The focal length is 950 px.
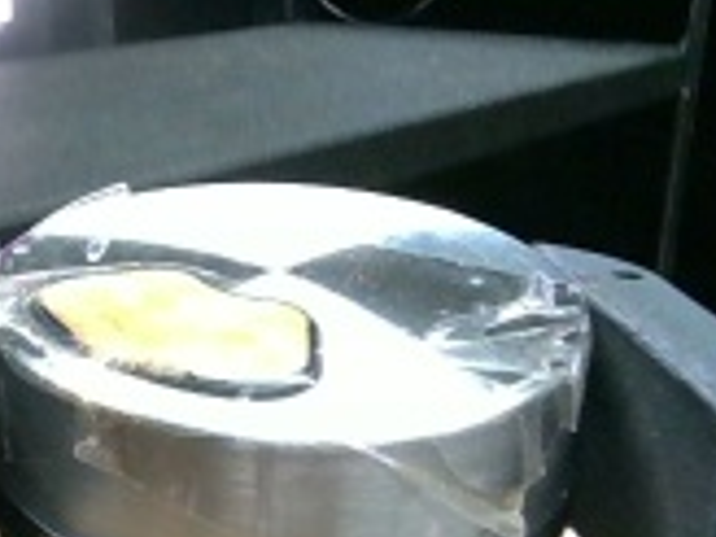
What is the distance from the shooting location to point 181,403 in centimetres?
7.2

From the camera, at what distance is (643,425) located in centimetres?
8.8

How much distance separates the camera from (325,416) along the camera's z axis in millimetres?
73

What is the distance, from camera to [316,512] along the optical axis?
0.07 metres

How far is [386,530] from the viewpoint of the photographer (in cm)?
7.3
